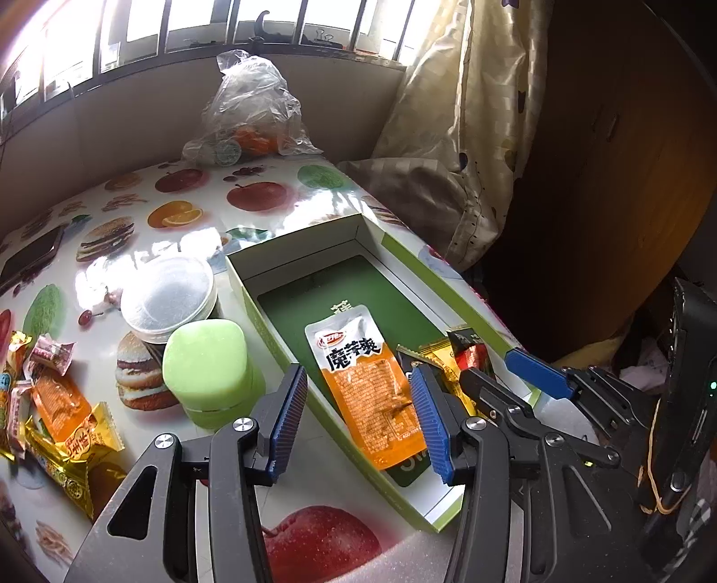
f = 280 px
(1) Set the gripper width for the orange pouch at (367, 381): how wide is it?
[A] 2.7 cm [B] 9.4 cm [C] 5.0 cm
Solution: C
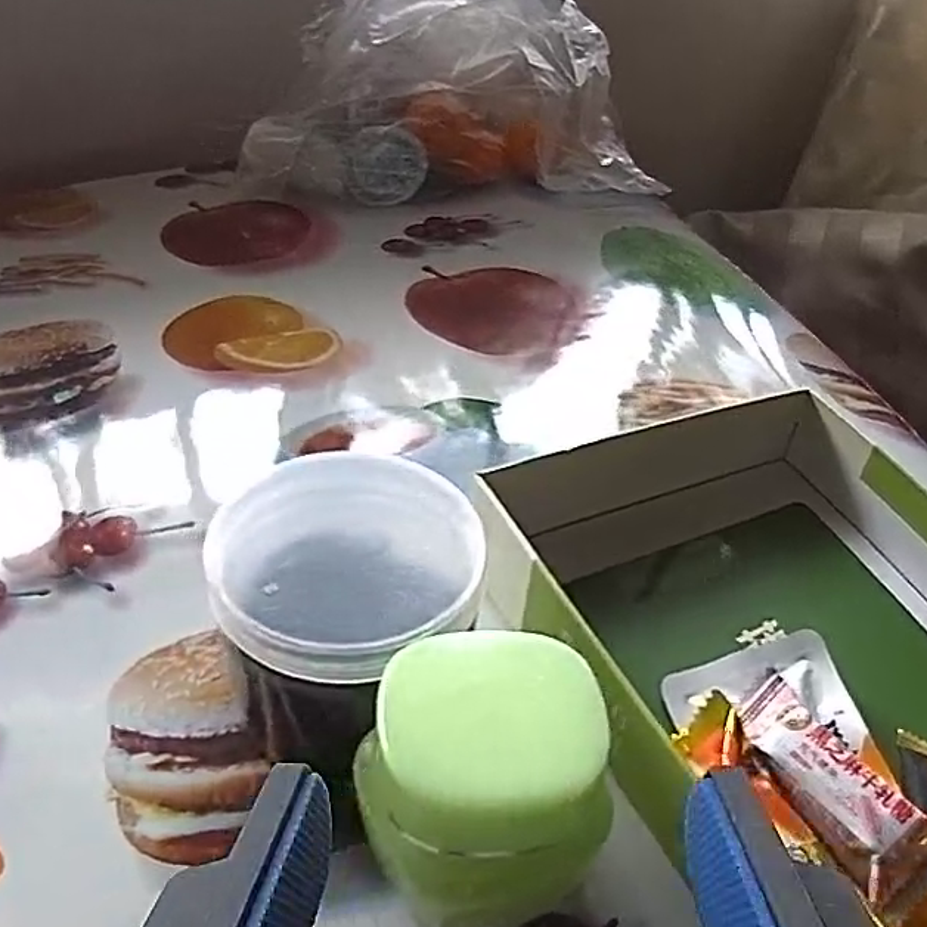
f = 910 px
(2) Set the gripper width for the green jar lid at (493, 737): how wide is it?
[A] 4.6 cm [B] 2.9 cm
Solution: A
